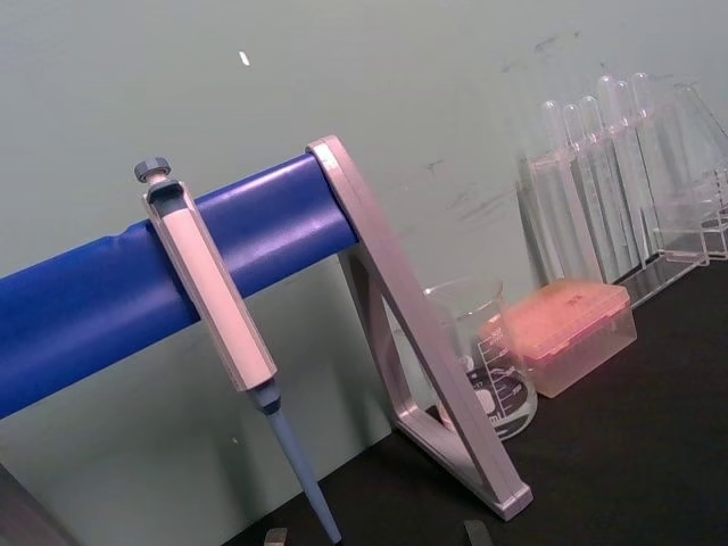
Need depth of pixel <188, 369> from the camera.
=> Depth: 375 mm.
I'd like to know how much farther pixel <656, 124> is than pixel <469, 75> from where the camera is.
=> Around 75 mm deeper.
What's the distance to pixel <347, 22> from the camera position?
=> Looks like 359 mm.
Estimate how far from the lens pixel <291, 319> is.
=> Estimated at 397 mm.
Say the depth of pixel <488, 47>.
=> Looks like 401 mm.
Give an estimate of the distance between pixel <188, 369> and pixel <488, 47>.
=> Best guess: 385 mm.
